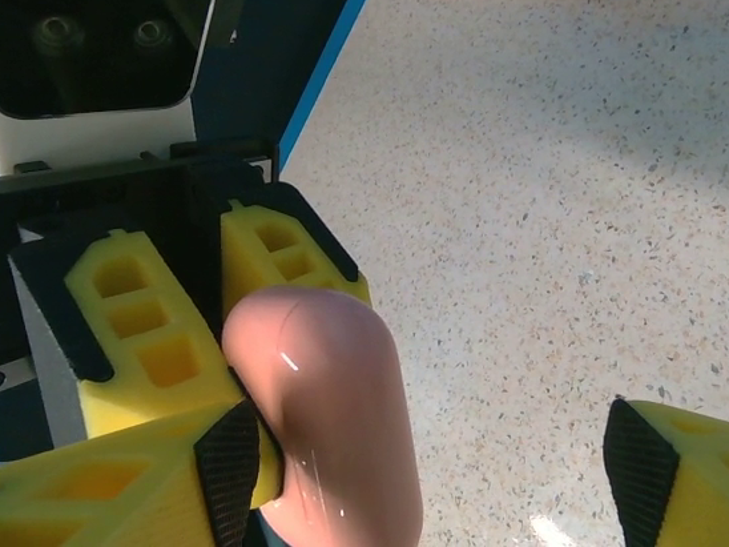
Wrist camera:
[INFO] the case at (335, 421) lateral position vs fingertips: 0.017 meters to the left.
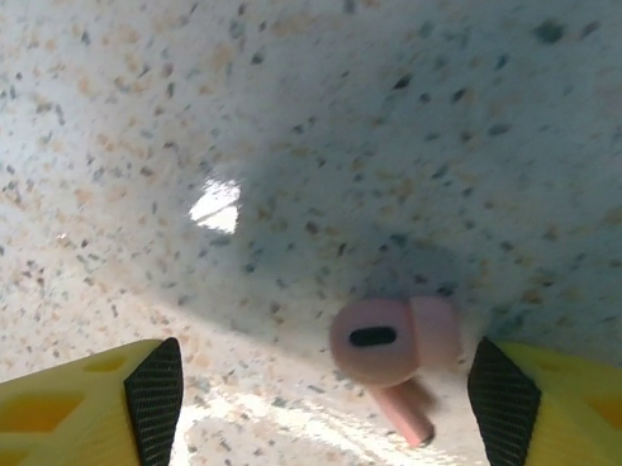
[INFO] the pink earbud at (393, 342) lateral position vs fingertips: 0.011 meters to the right.
